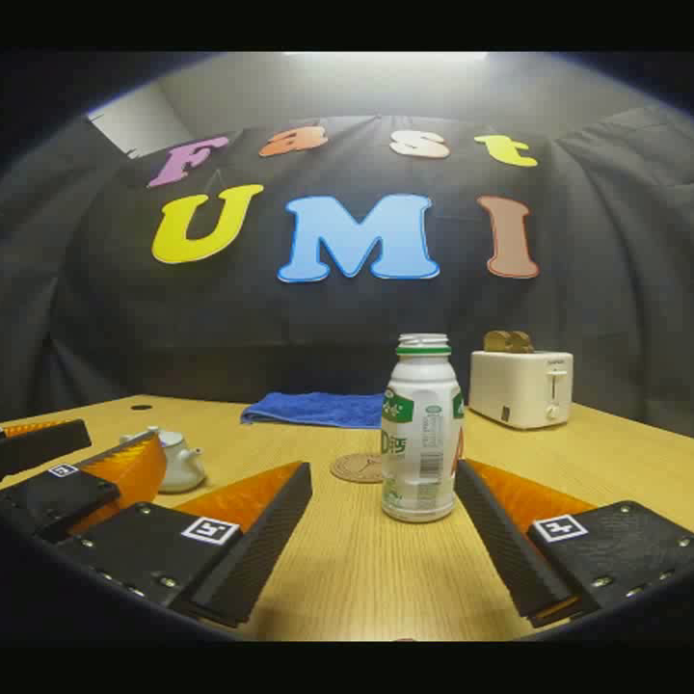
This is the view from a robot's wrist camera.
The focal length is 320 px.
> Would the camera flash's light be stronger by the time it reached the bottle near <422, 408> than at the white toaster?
Yes.
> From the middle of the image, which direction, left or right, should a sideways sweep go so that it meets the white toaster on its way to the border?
Right.
